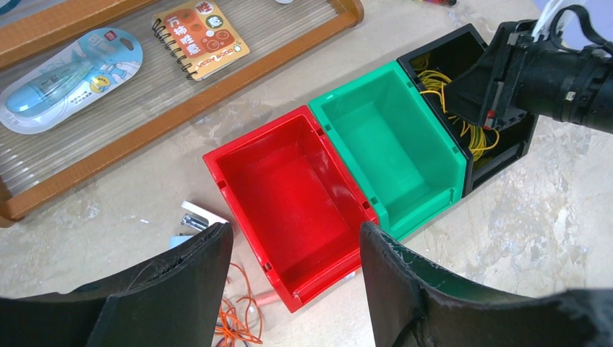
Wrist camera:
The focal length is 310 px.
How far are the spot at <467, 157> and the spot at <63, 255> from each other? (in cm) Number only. 45.3
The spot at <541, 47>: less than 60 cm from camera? Yes.
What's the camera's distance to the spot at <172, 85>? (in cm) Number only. 38.5
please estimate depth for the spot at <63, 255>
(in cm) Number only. 33.3
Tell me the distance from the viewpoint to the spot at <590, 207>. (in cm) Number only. 43.6
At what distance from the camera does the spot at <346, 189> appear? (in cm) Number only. 32.4
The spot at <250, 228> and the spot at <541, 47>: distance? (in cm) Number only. 30.9
